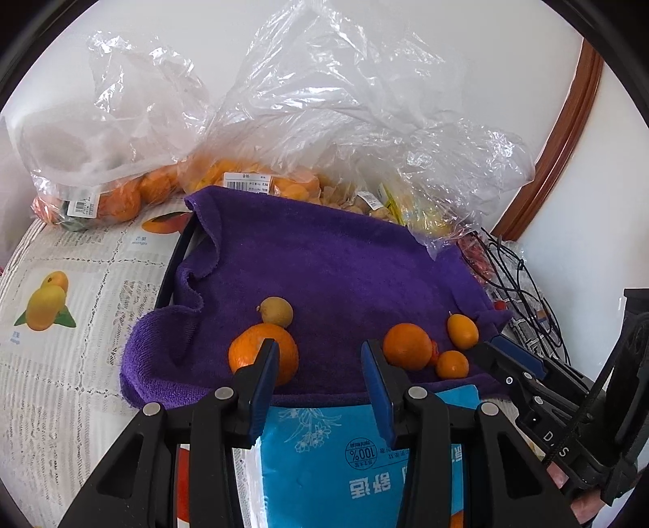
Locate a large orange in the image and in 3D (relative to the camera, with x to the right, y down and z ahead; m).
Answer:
[246, 347], at (-0.042, 0.037, 0.133)

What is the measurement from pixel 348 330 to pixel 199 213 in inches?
6.70

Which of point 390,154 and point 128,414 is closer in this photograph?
point 128,414

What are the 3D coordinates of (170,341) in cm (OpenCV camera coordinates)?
(-9.4, 3.7, 13.2)

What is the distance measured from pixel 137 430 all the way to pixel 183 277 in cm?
12.4

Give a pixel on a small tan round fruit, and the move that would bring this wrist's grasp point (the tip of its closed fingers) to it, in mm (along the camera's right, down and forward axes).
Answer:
[276,310], offset (-31, -14, 46)

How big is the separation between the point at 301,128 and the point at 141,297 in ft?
0.679

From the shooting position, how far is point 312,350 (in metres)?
0.187

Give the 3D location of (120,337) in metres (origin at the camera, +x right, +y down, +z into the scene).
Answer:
(-0.148, 0.041, 0.137)

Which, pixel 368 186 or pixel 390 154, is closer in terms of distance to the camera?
pixel 390 154

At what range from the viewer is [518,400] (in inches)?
4.04

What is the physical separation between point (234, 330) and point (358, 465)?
12.7 cm

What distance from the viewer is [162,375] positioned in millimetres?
111

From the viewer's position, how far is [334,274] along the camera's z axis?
0.250 m

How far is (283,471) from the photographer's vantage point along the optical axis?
81 mm

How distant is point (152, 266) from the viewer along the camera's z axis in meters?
0.186

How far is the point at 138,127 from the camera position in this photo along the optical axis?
0.121 meters

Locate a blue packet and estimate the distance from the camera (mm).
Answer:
[344,458], 90 mm

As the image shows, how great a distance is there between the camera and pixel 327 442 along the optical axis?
0.094 m

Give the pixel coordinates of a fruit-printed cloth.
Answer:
(60, 325)

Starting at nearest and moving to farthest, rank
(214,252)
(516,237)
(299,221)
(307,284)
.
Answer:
1. (214,252)
2. (307,284)
3. (299,221)
4. (516,237)
